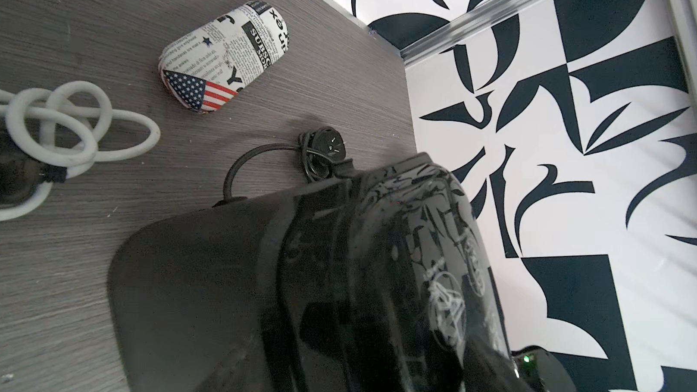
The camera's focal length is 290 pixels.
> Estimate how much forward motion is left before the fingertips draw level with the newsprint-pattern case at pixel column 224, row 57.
9.4 in
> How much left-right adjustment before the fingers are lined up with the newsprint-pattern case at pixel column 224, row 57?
Left 4.9 in
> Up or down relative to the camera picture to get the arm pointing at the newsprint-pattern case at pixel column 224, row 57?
Up
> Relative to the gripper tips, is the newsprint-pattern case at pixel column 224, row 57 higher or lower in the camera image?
Higher
